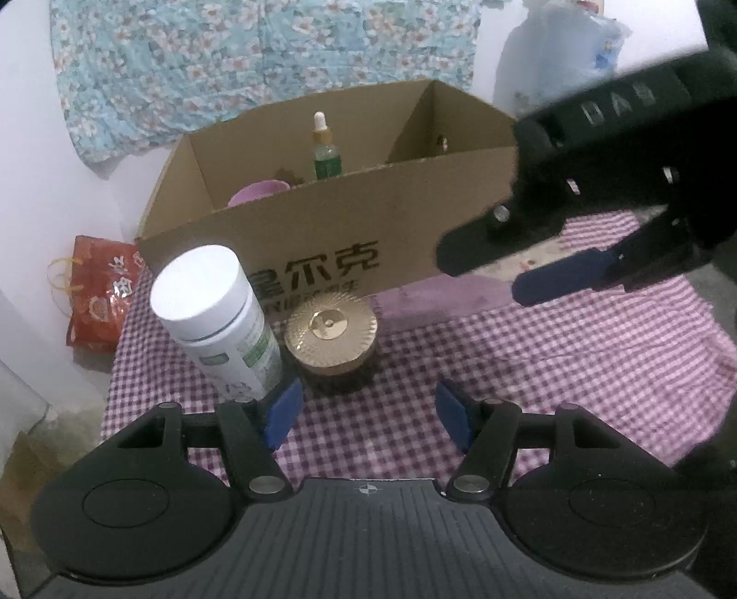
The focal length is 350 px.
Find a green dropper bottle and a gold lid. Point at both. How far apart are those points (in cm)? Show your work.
Green dropper bottle: at (325, 152), depth ≈ 34.7 cm
Gold lid: at (331, 341), depth ≈ 20.9 cm
Gap in the image plane ≈ 18.7 cm
Depth gap = 34.7 - 20.9 = 13.8 cm
Distance = √(gap in the image plane² + depth gap²) = √(18.7² + 13.8²) = 23.2 cm
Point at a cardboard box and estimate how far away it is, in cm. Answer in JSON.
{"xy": [322, 231], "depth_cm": 22.4}
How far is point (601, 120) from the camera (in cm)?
6.0
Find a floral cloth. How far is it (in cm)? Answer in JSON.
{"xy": [230, 60], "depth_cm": 72.1}
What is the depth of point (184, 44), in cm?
63.8
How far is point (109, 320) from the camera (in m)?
0.59
